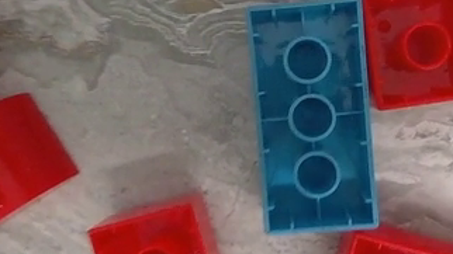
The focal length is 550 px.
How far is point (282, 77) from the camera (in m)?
0.155
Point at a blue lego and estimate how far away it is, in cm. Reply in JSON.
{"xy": [308, 58], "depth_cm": 15.4}
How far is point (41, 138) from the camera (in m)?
0.174
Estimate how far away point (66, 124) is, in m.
0.180
